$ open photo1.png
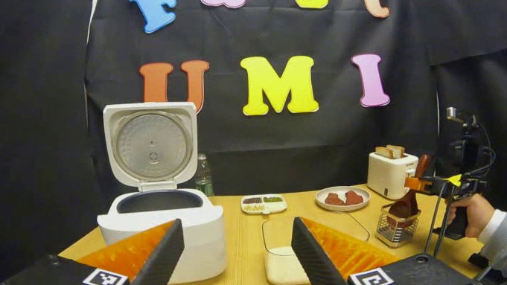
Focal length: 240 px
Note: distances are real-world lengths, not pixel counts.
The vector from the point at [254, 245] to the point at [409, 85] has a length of 100.6 centimetres.
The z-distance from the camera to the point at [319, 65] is 100.7 centimetres.
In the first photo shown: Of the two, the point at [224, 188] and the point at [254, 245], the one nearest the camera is the point at [254, 245].
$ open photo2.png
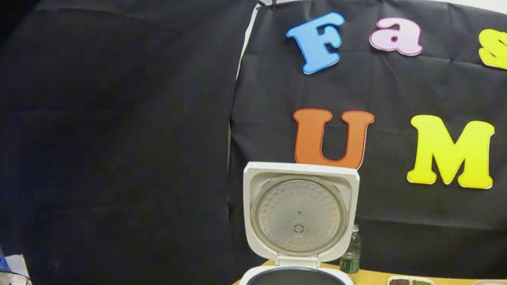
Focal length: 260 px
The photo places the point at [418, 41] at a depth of 79.6 centimetres.
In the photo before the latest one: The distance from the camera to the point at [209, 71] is 97.9 centimetres.
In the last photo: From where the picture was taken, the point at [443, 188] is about 67.9 centimetres away.
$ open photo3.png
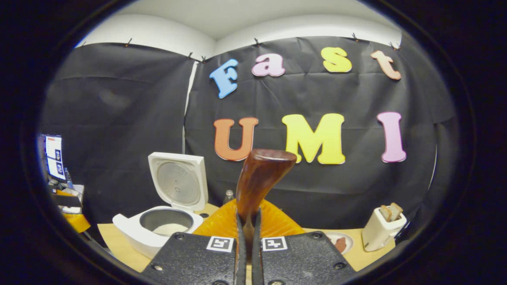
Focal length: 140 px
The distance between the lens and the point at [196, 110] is 104.9 centimetres.
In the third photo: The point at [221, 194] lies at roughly 84.4 centimetres from the camera.
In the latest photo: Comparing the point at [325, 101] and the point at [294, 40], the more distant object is the point at [294, 40].
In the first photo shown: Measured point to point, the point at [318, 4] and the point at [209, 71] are 66.3 centimetres apart.
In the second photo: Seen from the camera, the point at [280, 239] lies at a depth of 49.9 centimetres.
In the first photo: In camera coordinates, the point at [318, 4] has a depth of 95.2 centimetres.
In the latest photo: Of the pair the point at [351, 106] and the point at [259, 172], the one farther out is the point at [351, 106].
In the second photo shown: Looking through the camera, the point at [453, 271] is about 58.3 centimetres away.
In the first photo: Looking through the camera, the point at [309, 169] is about 105.7 centimetres away.
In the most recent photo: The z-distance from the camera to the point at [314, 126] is 71.1 centimetres.
